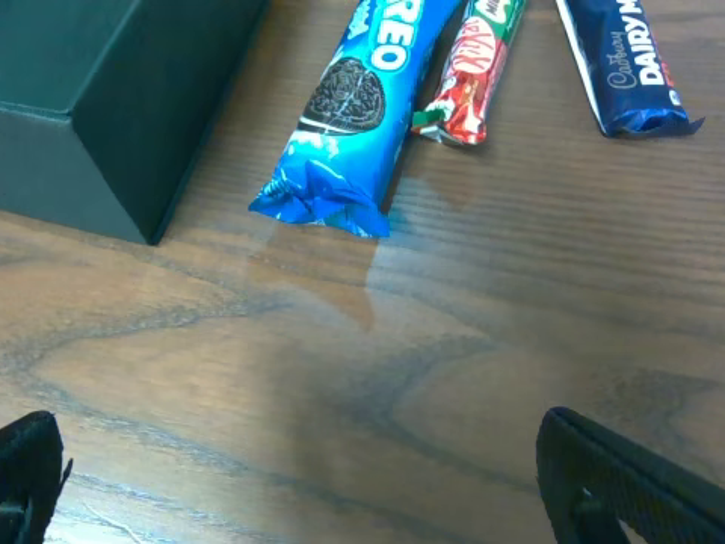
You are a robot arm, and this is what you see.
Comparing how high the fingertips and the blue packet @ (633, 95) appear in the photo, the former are lower.
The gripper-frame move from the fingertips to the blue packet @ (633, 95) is 0.15m to the right, 0.05m up and 0.15m forward.
